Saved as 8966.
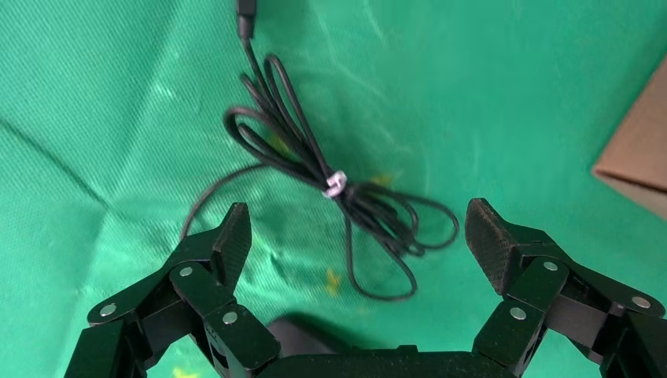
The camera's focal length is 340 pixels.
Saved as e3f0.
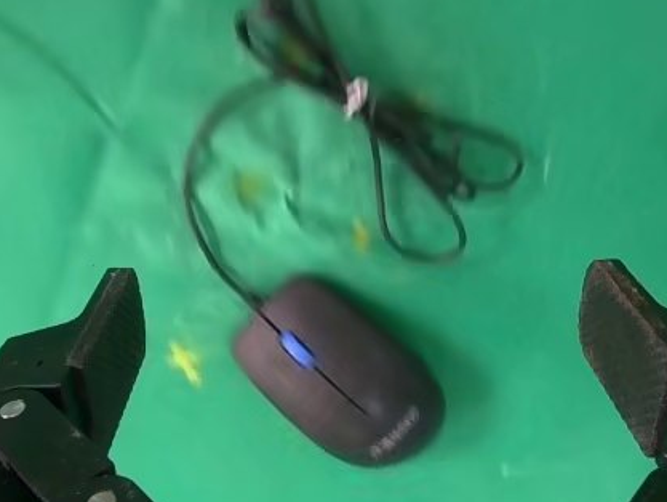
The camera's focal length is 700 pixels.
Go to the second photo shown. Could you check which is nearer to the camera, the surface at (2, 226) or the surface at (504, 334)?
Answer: the surface at (2, 226)
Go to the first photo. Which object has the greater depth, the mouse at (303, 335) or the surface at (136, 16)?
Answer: the mouse at (303, 335)
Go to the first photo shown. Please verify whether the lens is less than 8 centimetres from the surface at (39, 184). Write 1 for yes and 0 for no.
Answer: 0
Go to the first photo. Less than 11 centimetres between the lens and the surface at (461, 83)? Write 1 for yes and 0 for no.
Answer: 0
